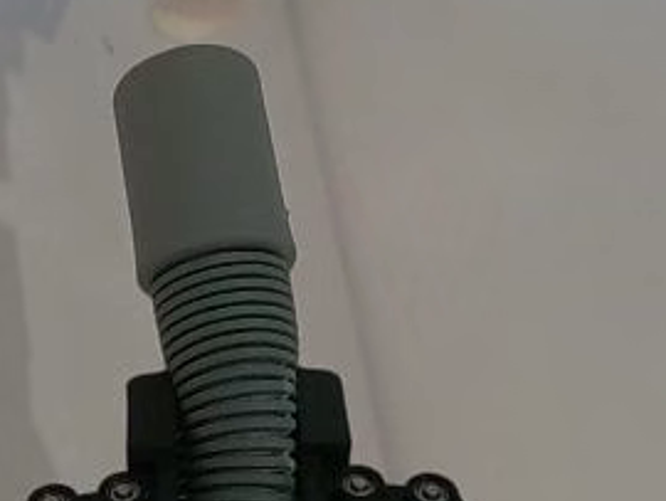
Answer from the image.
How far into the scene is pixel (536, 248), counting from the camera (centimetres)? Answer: 63.6
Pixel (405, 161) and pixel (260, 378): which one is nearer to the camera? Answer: pixel (260, 378)
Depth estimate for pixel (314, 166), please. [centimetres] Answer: 73.6
